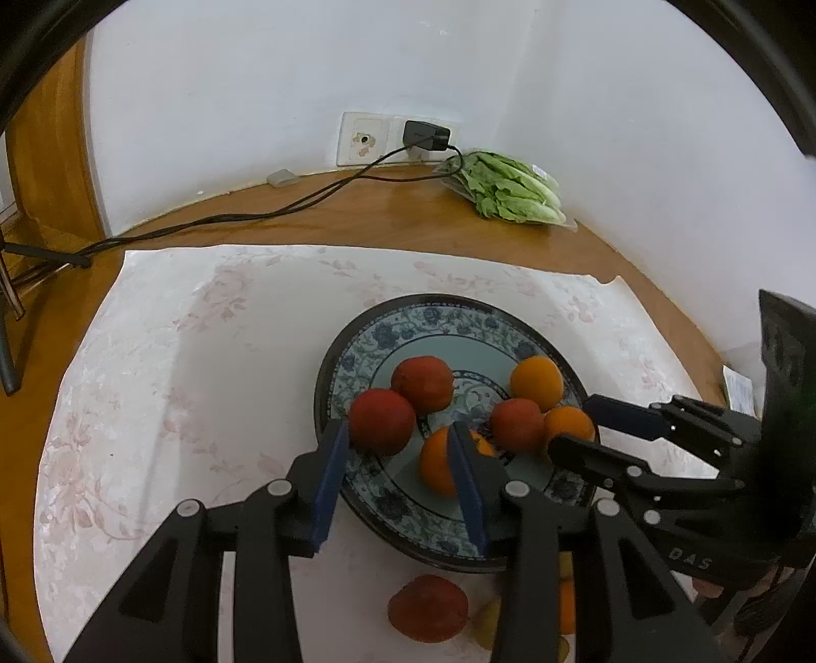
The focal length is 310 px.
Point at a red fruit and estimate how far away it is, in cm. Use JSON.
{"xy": [381, 417], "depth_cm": 13.4}
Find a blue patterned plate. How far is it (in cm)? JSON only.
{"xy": [474, 337], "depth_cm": 21.6}
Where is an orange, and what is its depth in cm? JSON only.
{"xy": [536, 378], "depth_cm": 17.1}
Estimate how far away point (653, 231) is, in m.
0.428
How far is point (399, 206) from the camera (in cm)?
35.7
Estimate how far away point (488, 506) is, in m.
0.072
